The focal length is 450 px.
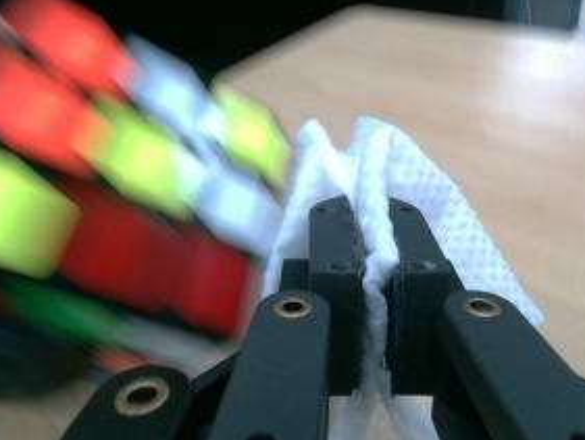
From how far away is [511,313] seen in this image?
0.214 ft

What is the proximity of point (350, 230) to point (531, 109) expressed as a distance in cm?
32.1

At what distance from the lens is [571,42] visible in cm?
41.0

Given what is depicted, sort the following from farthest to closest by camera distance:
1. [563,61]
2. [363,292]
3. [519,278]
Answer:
[563,61], [519,278], [363,292]

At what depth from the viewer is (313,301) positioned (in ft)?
0.231

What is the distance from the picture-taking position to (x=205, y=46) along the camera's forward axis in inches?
47.03

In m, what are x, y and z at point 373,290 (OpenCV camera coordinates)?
(0.015, 0.013, 0.081)

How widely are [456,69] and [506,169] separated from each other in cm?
16.3

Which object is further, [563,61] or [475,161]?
[563,61]

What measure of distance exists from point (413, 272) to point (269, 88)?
42.5 centimetres

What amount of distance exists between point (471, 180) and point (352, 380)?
24.8 cm

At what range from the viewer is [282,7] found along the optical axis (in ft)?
4.225

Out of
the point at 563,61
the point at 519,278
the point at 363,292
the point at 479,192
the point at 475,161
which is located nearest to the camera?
the point at 363,292

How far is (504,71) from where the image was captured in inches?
15.52

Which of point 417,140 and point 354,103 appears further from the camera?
point 354,103

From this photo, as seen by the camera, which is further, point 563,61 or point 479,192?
point 563,61

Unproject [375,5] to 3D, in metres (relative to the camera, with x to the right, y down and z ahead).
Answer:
(0.261, -0.671, 1.380)

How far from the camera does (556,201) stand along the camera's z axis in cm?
26.4

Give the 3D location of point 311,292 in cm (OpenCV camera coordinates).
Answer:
(0.3, 1.2, 7.2)

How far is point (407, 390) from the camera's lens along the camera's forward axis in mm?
77

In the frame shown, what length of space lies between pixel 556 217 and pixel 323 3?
1.302m

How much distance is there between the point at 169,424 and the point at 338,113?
1.219 ft

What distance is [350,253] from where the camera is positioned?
0.081 m
